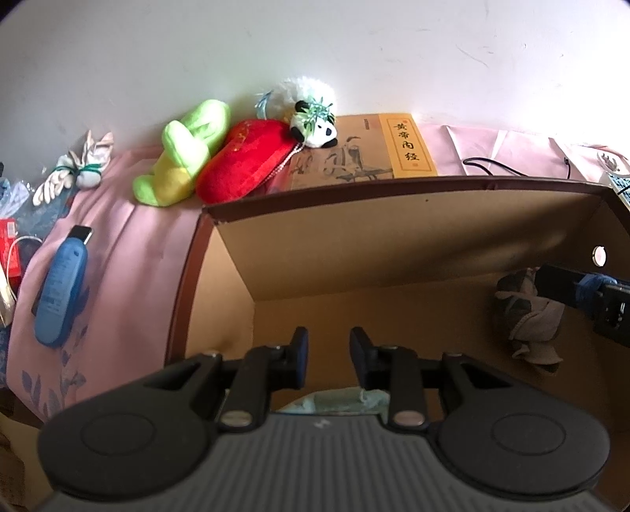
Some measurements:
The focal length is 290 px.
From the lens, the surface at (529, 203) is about 175 mm away.
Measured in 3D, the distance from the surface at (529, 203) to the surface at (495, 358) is 122 mm.
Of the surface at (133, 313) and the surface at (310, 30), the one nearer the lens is the surface at (133, 313).
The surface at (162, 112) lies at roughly 407 mm from the camera.
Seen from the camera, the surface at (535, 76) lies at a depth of 322 mm.
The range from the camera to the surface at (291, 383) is 91 mm.
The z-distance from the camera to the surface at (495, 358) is 195 mm.
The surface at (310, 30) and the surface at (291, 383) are 430 mm apart.
